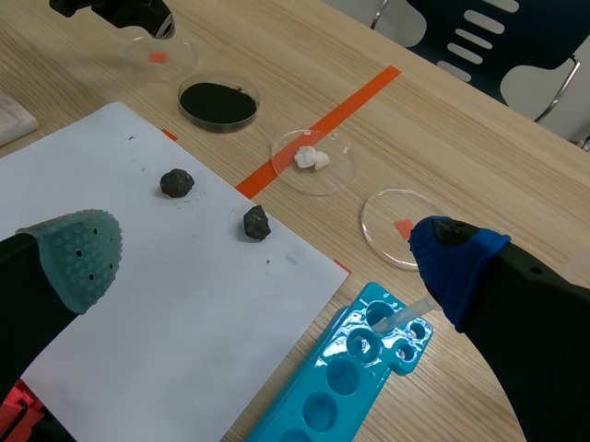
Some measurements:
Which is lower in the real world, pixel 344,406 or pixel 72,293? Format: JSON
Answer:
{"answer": "pixel 344,406"}
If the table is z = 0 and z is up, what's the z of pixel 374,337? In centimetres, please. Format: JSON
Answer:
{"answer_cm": 6.9}
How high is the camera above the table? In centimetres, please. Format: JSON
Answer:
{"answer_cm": 27.1}
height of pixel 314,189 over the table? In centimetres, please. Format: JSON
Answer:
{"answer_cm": 0.0}
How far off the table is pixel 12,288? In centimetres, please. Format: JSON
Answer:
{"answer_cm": 19.2}
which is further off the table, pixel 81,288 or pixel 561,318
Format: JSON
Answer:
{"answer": "pixel 561,318"}
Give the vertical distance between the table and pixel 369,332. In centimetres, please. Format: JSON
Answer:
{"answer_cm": 7.0}
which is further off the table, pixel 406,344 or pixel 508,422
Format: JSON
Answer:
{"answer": "pixel 406,344"}
